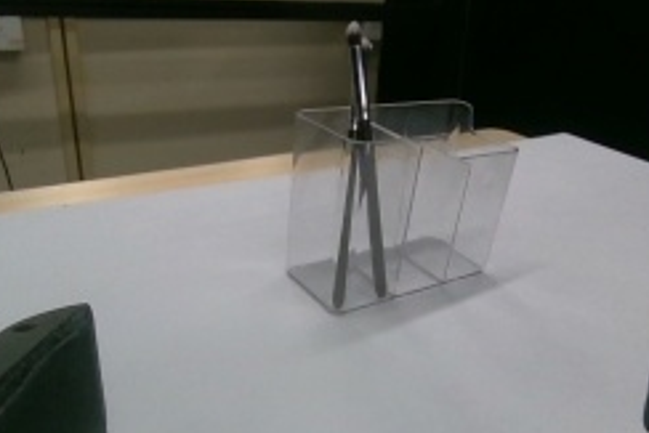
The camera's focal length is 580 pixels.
If I'm looking through this camera, how far away is the organiser at (397, 195)?
A) 563 mm B) 304 mm
Answer: B) 304 mm
the organiser at (397, 195), width
A) 433 mm B) 786 mm C) 239 mm D) 132 mm
Answer: D) 132 mm
